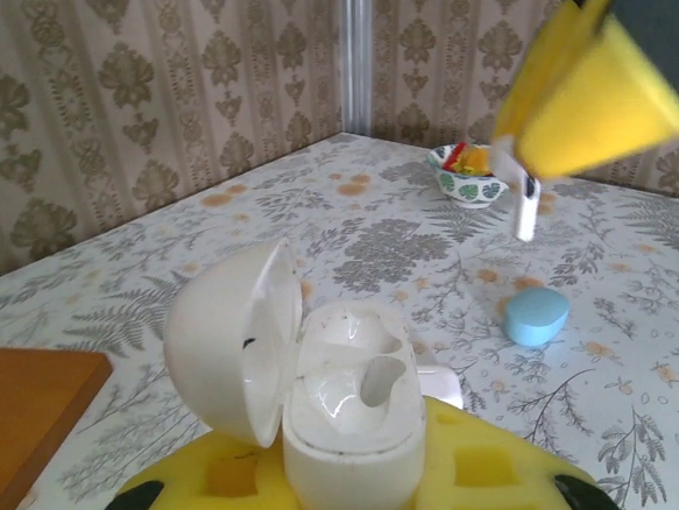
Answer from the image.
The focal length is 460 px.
closer to viewer the spot at column 645, row 199 vs the spot at column 567, row 440: The spot at column 567, row 440.
closer to viewer the white charging case at pixel column 351, row 429 vs the spot at column 586, row 292: The white charging case at pixel column 351, row 429.
closer to viewer the spot at column 646, row 415 vs the spot at column 649, row 327: The spot at column 646, row 415.
the spot at column 316, row 361 camera distance: 7.1 centimetres.
the spot at column 290, row 404 depth value: 6.3 centimetres.
